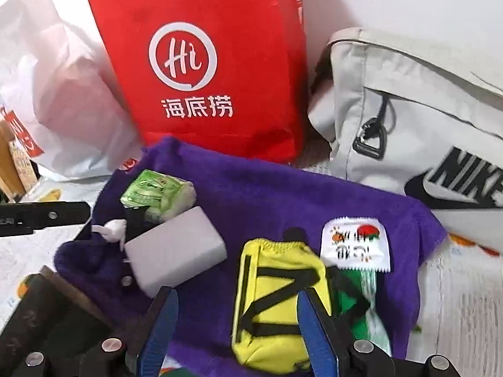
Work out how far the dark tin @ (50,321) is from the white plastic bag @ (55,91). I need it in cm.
About 29.2cm.
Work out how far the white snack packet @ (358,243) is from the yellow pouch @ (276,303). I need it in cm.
About 9.8cm.
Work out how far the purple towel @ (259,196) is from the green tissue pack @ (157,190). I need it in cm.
About 11.4cm.
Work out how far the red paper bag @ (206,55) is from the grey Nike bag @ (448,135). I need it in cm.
About 25.0cm.
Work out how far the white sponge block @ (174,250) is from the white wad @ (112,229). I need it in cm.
About 9.7cm.
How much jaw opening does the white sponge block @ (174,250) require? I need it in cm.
About 5.5cm.
